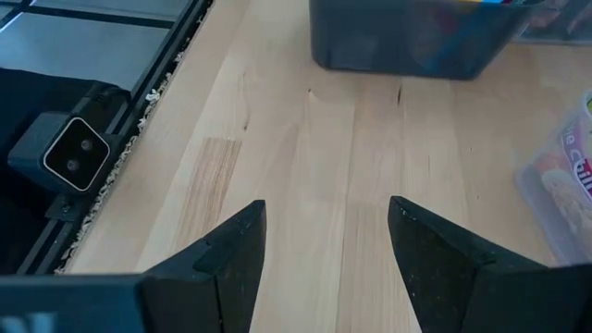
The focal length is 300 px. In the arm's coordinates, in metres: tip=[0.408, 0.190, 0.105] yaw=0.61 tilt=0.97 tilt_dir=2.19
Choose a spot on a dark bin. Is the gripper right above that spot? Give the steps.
Dark bin: at (435, 38)
Spot straight below the gripper: (315, 290)
Error right in the picture ≈ 0.111 m
Error up in the picture ≈ 0.196 m
Picture right, in the arm's axes = (cos(yaw), sin(yaw)) = (cos(0.61), sin(0.61)) = (0.820, 0.573)
Picture up, in the arm's axes = (-sin(yaw), cos(yaw)) = (-0.573, 0.820)
Move = error right · picture right + error up · picture up = 0.111 · (0.820, 0.573) + 0.196 · (-0.573, 0.820) = (-0.021, 0.224) m
New position = tip + move = (0.408, 0.190) + (-0.021, 0.224) = (0.387, 0.414) m
Length of the move = √((-0.021)² + 0.224²) = 0.225 m
Lined up (within 0.02 m)? 0.225 ≥ 0.02, so no
